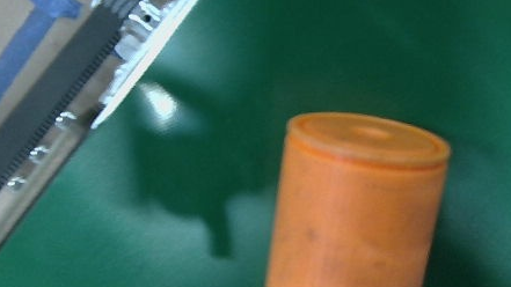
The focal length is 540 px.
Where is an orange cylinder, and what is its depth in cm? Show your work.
Pixel: (351, 257)
Edges: (270, 252), (424, 274)
Size in the image = sqrt((424 - 270)^2 + (274 - 252)^2) = 156 px
Physical size: about 4.5 cm
Depth = focal length * physical size / size in the image = 540 * 4.5 / 156 = 15.6 cm
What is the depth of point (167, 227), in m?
0.17
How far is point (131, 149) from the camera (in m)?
0.17
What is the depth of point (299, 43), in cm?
16.2
